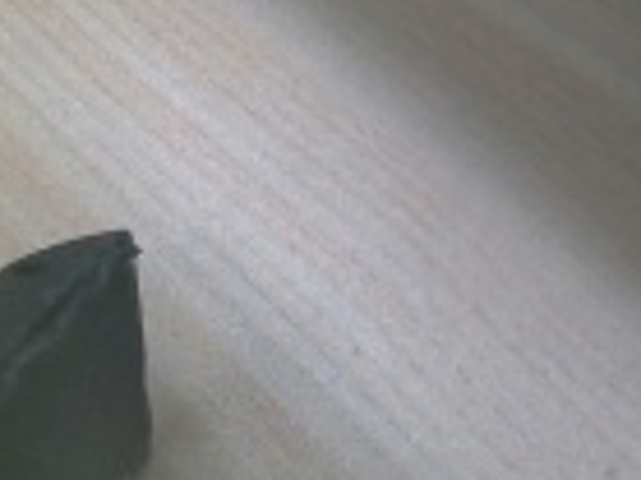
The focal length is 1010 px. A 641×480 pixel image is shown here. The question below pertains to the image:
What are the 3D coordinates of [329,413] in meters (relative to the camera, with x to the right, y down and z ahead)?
(0.001, 0.018, 0.105)

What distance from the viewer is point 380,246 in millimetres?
113

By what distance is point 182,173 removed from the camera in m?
0.121

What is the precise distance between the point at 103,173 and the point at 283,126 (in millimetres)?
22

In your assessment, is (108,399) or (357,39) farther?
(357,39)

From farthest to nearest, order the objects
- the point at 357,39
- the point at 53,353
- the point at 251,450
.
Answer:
1. the point at 357,39
2. the point at 251,450
3. the point at 53,353

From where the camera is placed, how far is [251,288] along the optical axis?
11.3 cm

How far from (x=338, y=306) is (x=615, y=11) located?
5.3 cm

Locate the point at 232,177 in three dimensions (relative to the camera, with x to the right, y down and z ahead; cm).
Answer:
(-1.0, -0.7, 12.0)

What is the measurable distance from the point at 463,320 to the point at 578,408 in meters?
0.015

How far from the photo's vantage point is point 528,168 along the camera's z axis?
11.6cm

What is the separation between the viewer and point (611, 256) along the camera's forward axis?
0.358 feet

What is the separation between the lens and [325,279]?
11.2cm

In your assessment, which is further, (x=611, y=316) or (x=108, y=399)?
(x=611, y=316)

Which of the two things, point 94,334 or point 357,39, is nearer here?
point 94,334

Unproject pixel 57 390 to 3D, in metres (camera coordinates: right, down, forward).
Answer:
(-0.019, 0.011, 0.077)

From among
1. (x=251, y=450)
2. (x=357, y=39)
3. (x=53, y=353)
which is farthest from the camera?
(x=357, y=39)

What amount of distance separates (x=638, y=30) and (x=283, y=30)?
0.148 ft

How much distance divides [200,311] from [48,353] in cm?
3.7

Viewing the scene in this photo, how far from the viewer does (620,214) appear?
0.366ft

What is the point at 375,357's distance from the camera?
107 mm

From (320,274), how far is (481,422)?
0.080 feet

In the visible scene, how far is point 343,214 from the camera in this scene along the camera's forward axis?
116mm
